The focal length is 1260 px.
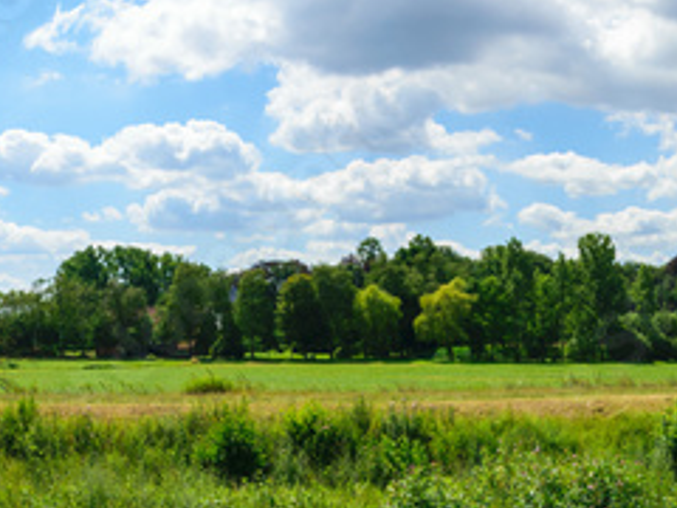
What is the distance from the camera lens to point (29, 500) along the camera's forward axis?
58.5 feet

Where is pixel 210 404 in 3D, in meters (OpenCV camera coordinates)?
(-2.75, 3.29, 27.36)

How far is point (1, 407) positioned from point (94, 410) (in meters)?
1.91

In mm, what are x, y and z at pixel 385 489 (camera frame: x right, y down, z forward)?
(777, 3837, 20289)

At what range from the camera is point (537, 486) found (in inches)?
689

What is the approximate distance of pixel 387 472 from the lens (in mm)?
21757

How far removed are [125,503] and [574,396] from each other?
1707 centimetres

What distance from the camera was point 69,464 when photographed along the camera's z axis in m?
22.2

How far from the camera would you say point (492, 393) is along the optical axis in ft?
111

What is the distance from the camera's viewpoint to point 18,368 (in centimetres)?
7110

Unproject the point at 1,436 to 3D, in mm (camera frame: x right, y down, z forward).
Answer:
(-6296, 3434, 23828)

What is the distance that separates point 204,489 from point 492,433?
725cm

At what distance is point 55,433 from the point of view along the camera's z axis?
2373 cm

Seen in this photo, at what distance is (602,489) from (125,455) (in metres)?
9.14

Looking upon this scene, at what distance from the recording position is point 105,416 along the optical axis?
1001 inches

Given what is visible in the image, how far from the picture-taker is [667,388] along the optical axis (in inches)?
1465
